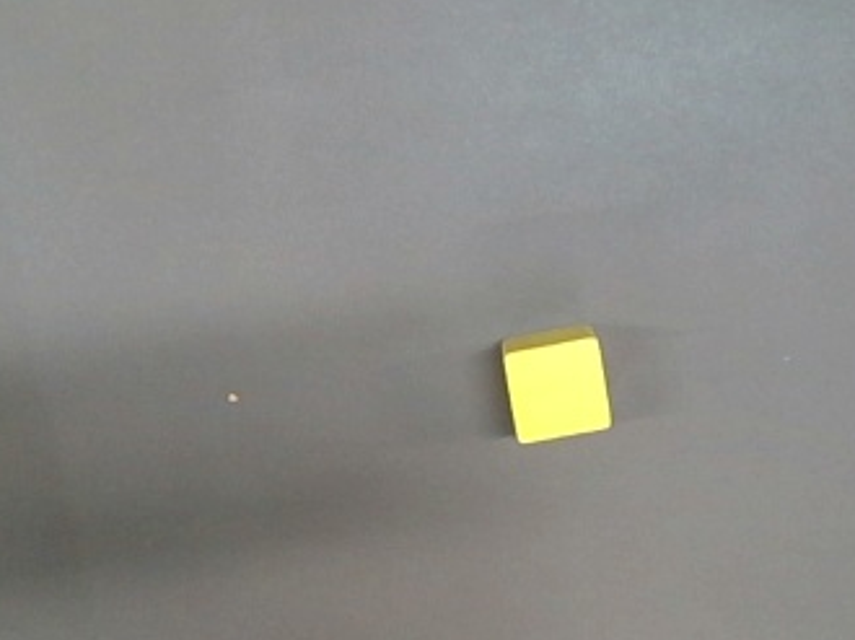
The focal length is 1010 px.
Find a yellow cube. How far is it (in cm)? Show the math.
Position in the image: (555, 366)
Opposite edges: (548, 333), (565, 435)
Size in pixels = sqrt((565 - 548)**2 + (435 - 333)**2) = 103 px
Physical size ~ 5.6 cm
Distance from the camera = focal length * physical size / size in pixels = 1010 * 5.6 / 103 = 54.9 cm
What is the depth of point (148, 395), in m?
0.583
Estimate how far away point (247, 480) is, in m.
0.593
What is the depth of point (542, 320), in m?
0.565
